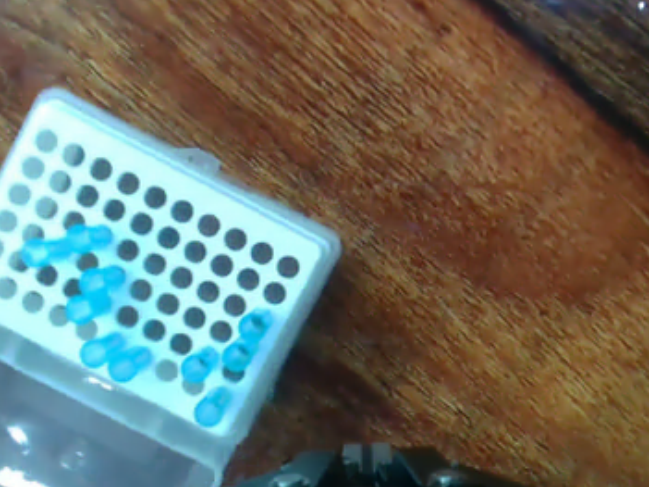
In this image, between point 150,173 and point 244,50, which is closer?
point 150,173

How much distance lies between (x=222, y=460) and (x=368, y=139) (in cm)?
13.8

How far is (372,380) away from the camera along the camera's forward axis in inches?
13.82

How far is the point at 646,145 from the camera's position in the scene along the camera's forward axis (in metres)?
0.337

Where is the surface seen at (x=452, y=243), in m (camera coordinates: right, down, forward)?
(0.053, 0.000, 0.345)

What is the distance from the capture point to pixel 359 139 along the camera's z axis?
34.6cm

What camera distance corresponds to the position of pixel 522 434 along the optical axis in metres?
0.347

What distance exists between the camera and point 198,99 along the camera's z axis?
1.145 ft

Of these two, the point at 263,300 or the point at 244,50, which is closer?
the point at 263,300

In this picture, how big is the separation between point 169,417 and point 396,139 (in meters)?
0.141

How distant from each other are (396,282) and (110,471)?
14.2cm

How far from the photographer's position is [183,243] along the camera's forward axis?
295 mm

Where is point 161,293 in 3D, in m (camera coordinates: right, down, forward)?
(-0.057, 0.017, 0.297)

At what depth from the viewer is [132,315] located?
0.298 meters

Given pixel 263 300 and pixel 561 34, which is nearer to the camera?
pixel 263 300

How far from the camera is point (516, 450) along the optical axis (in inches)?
13.67

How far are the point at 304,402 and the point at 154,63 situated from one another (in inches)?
6.05

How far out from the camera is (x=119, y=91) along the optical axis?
13.81 inches

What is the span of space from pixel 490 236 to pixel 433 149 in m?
0.043

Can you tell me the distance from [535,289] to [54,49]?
0.222m

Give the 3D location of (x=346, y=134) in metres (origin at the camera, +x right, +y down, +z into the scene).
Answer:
(0.009, -0.045, 0.346)
